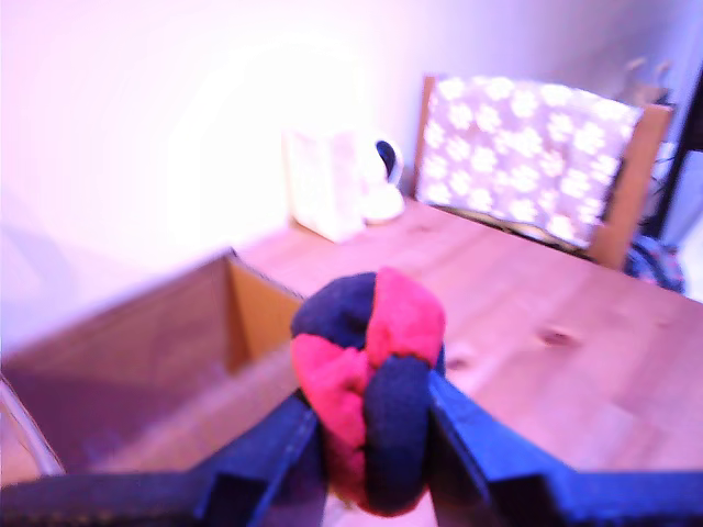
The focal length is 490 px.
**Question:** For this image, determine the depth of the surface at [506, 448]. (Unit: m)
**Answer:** 0.08 m

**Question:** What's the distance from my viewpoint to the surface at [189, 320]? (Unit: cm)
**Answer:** 34 cm

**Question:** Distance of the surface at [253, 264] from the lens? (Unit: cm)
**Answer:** 64 cm

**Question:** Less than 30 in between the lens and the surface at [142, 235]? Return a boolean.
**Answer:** True

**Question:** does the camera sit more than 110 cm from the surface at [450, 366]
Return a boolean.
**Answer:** False

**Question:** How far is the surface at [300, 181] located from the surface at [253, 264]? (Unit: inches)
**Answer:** 5 in

